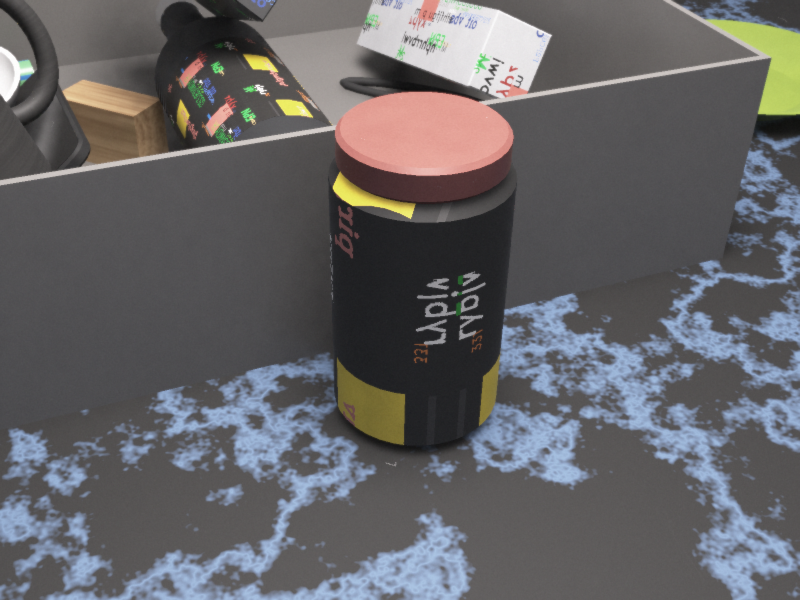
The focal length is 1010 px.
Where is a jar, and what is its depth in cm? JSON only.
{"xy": [419, 263], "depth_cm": 38.2}
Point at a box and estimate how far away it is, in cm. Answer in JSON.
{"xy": [457, 43], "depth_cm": 62.5}
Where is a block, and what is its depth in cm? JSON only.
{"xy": [118, 122], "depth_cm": 61.6}
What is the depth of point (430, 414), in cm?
42.8
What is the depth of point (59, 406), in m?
0.456
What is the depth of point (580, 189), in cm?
50.3
